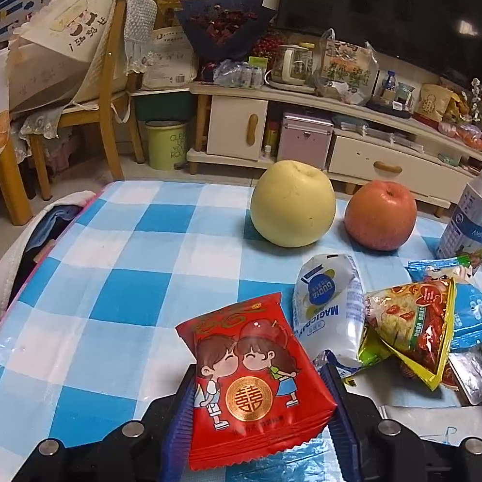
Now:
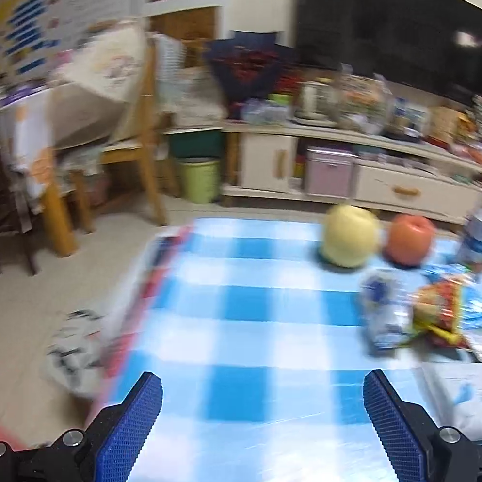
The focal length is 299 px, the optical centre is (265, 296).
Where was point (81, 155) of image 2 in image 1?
[40, 118]
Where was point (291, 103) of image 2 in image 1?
[268, 66]
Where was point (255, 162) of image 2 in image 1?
[224, 126]
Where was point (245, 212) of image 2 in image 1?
[210, 179]
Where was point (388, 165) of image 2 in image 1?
[370, 138]
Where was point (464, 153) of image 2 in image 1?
[454, 134]
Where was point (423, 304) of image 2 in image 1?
[389, 315]
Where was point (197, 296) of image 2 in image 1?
[74, 284]
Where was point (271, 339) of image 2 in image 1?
[154, 353]
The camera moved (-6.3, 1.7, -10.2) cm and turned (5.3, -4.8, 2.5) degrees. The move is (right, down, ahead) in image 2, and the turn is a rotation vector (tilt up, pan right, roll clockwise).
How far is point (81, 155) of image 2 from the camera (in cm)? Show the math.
In image 1: (40, 118)
Lens distortion: too large to triangulate
Estimated depth ≈ 103.4 cm
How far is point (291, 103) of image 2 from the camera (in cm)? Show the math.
In image 1: (268, 66)
Lens distortion: too large to triangulate
Estimated depth ≈ 123.9 cm
